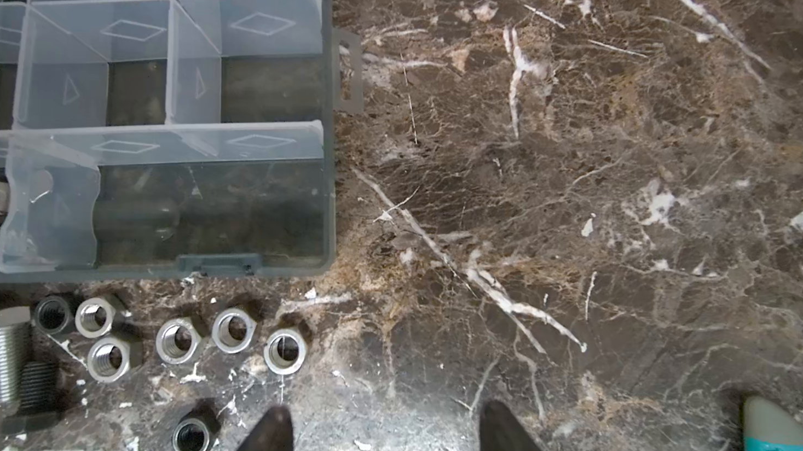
After a vertical cut through the gripper's center, which piece, right or left, should I keep to get rid of the silver screw at x=6, y=322?
a: left
b: right
b

If I tell the robot to shift its gripper rightward in the camera frame, will that help it reach the silver screw at x=6, y=322?
a: no
b: yes
a

